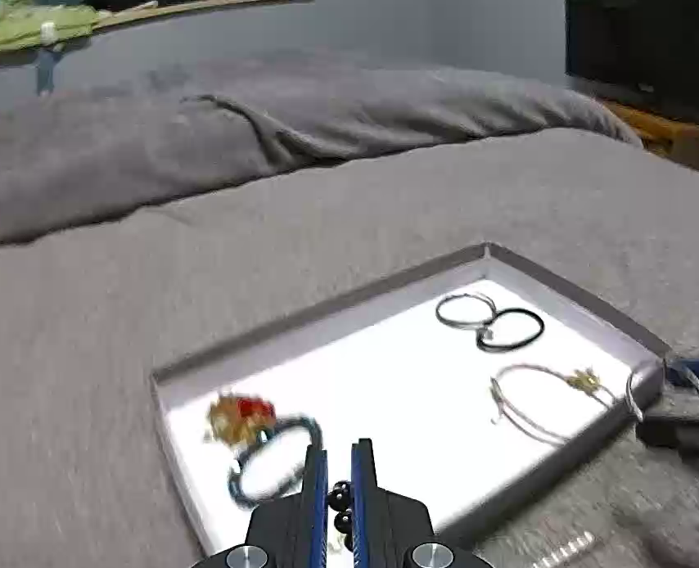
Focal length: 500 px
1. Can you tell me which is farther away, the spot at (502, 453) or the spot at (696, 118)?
The spot at (696, 118)
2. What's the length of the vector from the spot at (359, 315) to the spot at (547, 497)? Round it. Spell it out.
Nineteen centimetres
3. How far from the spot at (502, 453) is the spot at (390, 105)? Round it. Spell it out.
Sixty-five centimetres
